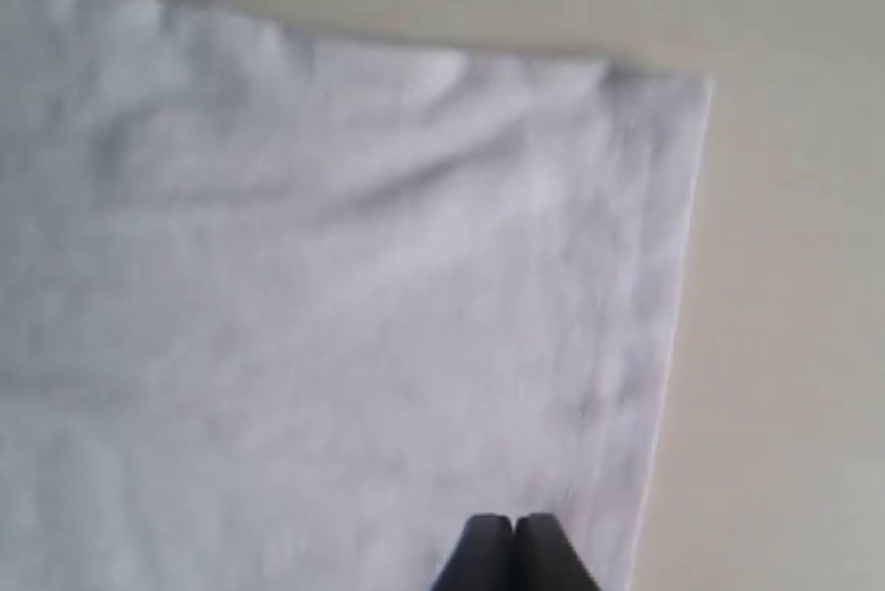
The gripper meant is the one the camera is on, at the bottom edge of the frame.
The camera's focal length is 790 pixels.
Input: If the gripper were to line up with the cloth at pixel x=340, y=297, would it shift left or right?
Output: left
Input: Would moving the gripper 16 cm in its pointing direction leave it still before the cloth? Yes or no?
Output: No.
